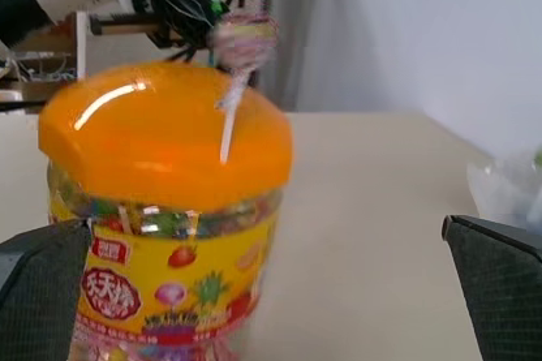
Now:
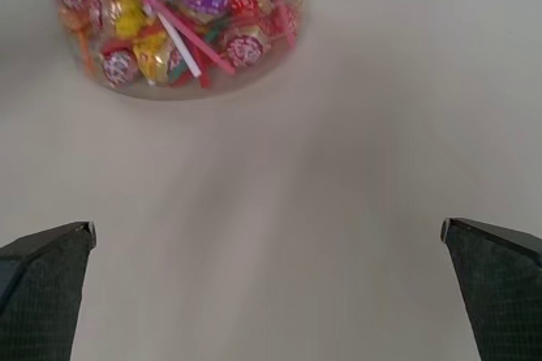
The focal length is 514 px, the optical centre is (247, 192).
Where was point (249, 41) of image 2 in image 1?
out of view
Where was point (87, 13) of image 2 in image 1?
[85, 357]
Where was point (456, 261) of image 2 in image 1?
on the gripper
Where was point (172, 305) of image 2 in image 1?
out of view
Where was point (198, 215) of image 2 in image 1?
out of view
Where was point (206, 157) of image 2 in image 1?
out of view
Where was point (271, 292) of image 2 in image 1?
out of view
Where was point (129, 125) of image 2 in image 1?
out of view
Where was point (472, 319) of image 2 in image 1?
on the gripper
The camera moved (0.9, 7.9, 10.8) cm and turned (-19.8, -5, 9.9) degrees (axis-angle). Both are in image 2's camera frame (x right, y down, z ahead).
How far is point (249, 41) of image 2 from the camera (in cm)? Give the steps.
Match in image 1: out of view, so can't triangulate
Depth ≈ 24.0 cm
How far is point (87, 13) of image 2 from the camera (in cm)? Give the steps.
Match in image 1: (85, 357)
Lens distortion: small
With the camera's turn undone = (85, 357) rotated by (19.8, 5, -9.9) degrees = (154, 193)
Disparity in y = 193 − 13 = 180 px
Pixels from centre = 193 − 192 = 1 px
Depth = (focal length × move down − pixels from centre × move ahead) ÷ disparity = (514 × 7.9 − 1 × 10.8) ÷ 180 = (4060.6 − 10.8) ÷ 180 = 4049.8 ÷ 180 = 22.5 cm
